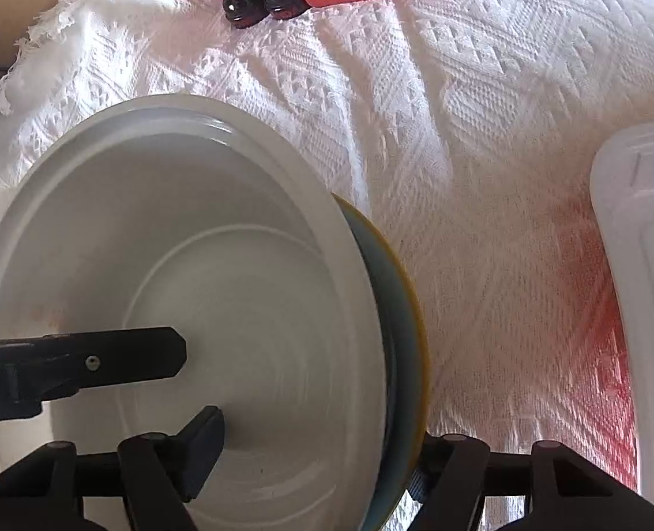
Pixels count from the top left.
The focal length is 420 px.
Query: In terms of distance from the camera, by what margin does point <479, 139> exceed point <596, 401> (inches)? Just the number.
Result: 2.4
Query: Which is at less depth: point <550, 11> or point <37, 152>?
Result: point <550, 11>
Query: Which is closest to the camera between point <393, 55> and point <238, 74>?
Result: point <393, 55>
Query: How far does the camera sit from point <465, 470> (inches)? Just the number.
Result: 2.9
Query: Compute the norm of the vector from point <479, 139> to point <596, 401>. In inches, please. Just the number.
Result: 5.3
